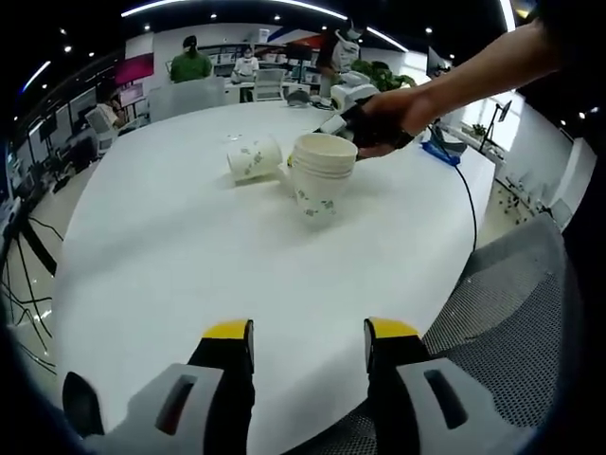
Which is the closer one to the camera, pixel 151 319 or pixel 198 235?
pixel 151 319

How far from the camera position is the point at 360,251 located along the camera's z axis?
0.248 metres

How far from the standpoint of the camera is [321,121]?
2.329 feet

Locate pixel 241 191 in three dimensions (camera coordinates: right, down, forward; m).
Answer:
(-0.108, -0.060, 0.313)

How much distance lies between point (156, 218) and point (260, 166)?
0.190m

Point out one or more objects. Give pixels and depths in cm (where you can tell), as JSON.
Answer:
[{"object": "black cable", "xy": [468, 190]}, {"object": "white worktop", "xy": [180, 246], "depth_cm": 21.7}, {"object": "chair", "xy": [511, 313]}, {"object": "single paper cup", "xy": [254, 156], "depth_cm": 30.2}]

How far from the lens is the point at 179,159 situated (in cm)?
38.5

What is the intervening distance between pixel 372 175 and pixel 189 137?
0.536m

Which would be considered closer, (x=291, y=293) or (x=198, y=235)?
(x=291, y=293)

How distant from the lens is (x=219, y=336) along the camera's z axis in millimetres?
82

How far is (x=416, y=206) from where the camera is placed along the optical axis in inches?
13.65

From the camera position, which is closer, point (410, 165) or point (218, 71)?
point (410, 165)

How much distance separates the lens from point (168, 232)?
0.752ft

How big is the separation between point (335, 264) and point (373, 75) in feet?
2.559

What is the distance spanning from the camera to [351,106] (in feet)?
0.782

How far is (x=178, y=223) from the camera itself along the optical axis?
0.245 meters

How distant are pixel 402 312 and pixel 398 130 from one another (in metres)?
0.240

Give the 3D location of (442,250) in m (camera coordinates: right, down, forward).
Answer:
(0.214, 0.037, 0.266)
